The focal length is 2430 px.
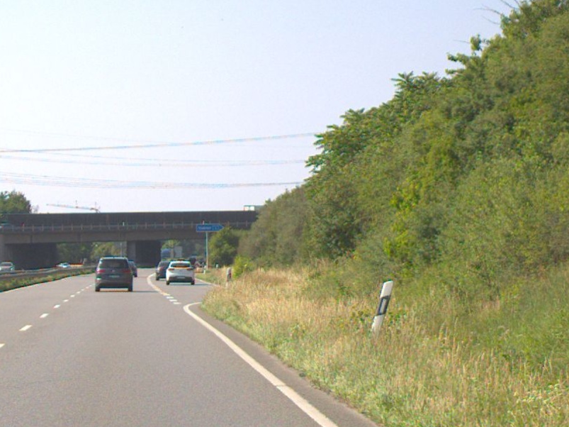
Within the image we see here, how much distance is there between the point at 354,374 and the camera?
26131 mm

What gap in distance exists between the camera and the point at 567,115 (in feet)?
140

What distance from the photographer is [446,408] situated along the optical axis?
20.9m

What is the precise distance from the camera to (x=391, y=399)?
22.9 metres

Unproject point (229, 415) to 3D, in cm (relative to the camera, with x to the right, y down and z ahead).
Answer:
(-50, 185, 2236)

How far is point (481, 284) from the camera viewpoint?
143ft

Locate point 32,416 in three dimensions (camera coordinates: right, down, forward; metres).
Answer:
(-2.30, 1.84, 22.15)

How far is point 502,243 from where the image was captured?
42.8 m

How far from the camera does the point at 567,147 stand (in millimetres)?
42112

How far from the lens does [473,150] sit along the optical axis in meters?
51.1

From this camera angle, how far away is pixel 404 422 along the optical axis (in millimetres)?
21002
